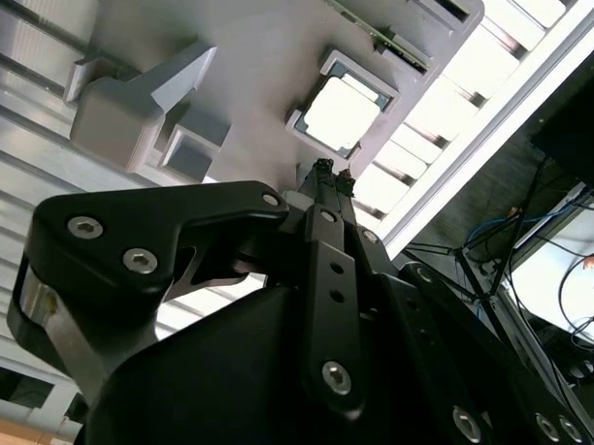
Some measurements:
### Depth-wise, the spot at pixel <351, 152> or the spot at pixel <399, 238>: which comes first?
spot at pixel <351, 152>

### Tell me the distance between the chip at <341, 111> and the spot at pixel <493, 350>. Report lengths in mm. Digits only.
204

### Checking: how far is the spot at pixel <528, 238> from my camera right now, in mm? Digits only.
1105

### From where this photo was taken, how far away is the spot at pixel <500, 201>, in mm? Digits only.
1311

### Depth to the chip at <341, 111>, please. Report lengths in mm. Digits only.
268

